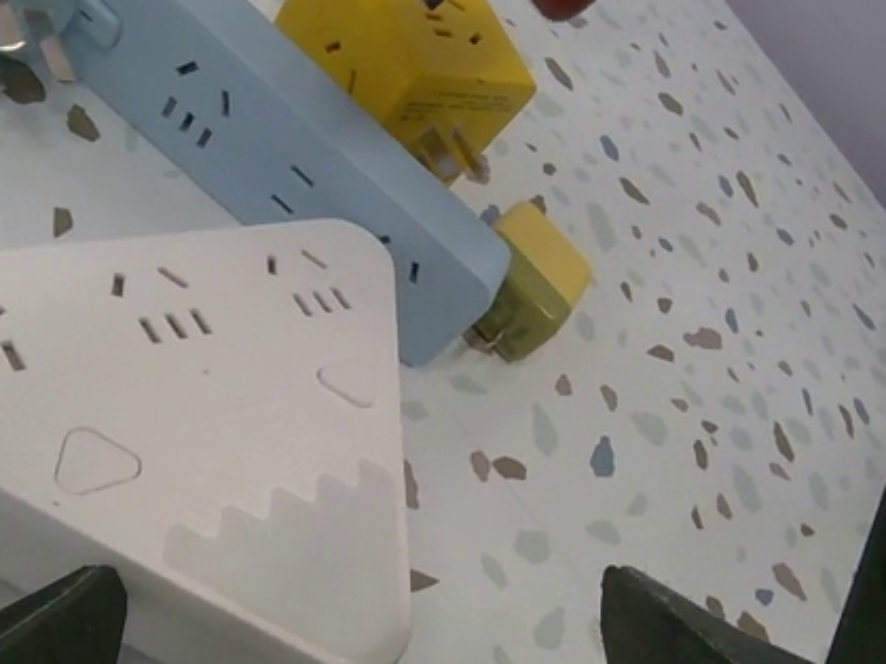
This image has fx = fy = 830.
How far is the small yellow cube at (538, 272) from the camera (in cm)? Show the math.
Actual size: about 5.2 cm
Opposite edges: (520, 359), (550, 220)
Apparent size = sqrt((550 - 520)^2 + (359 - 220)^2) = 142 px
Distance from the camera = focal length * actual size / apparent size = 830 * 5.2 / 142 = 30.4 cm
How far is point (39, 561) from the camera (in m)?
0.152
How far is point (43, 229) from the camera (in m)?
0.212
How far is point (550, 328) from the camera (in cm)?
28.0
